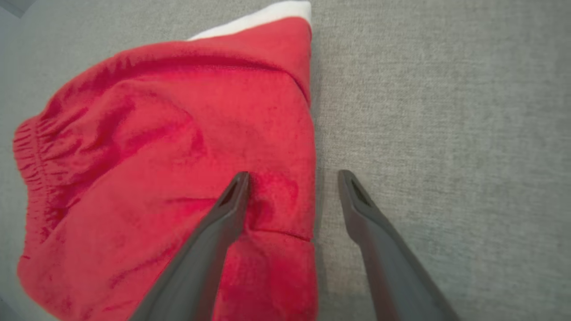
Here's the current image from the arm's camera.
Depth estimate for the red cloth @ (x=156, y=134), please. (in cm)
12.1
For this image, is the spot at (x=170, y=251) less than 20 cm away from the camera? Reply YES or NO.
YES
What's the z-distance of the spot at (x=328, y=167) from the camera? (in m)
0.107
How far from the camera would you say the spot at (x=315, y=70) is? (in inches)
4.8
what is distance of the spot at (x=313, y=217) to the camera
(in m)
0.095
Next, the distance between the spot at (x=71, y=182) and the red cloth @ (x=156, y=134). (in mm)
59
